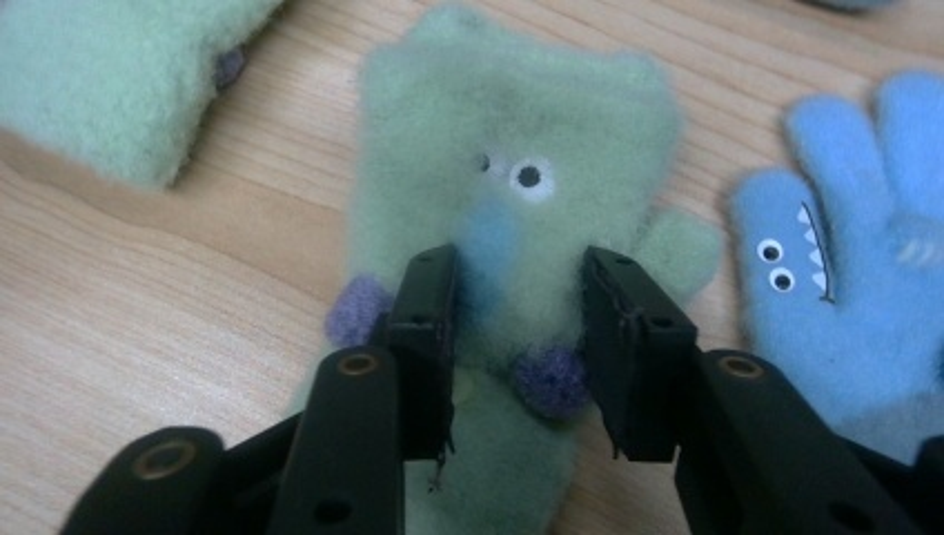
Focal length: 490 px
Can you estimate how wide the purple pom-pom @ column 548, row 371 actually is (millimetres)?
12 millimetres
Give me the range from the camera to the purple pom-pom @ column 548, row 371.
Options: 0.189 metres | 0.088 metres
0.088 metres
